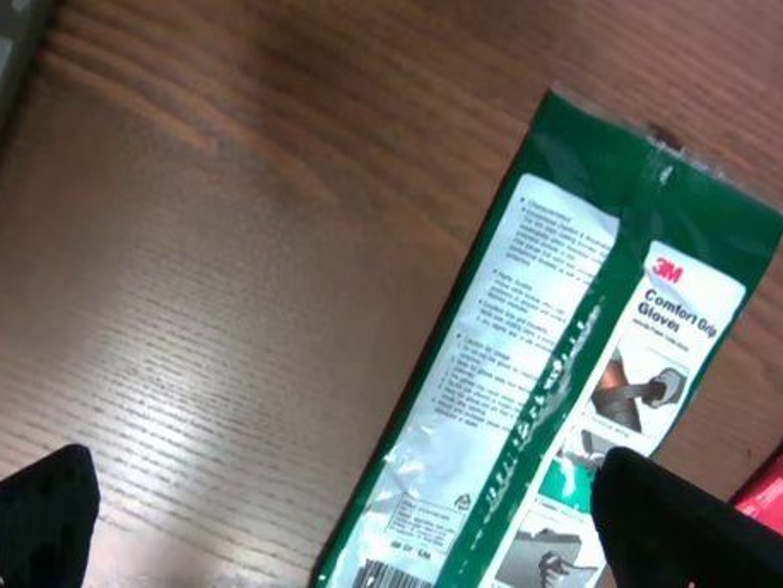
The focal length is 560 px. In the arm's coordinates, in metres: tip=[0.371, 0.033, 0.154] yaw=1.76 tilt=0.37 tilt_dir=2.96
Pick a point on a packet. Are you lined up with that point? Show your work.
Packet: pixel (623, 246)
Going straight down, the gripper lands at: (289, 315)
Gap right in the image ≈ 0.152 m
Gap up in the image ≈ 0.033 m
Image right, in the arm's axes = (cos(yaw), sin(yaw)) = (cos(1.76), sin(1.76)) = (-0.188, 0.982)
Image up, in the arm's axes = (-sin(yaw), cos(yaw)) = (-0.982, -0.188)
Move = gap right × image right + gap up × image up = 0.152 × (-0.188, 0.982) + 0.033 × (-0.982, -0.188) = (-0.061, 0.143) m
New position = tip + move = (0.371, 0.033) + (-0.061, 0.143) = (0.310, 0.176) m
Distance to move = √((-0.061)² + 0.143²) = 0.155 m
Lined up (within 0.02 m)? 0.155 ≥ 0.02, so no
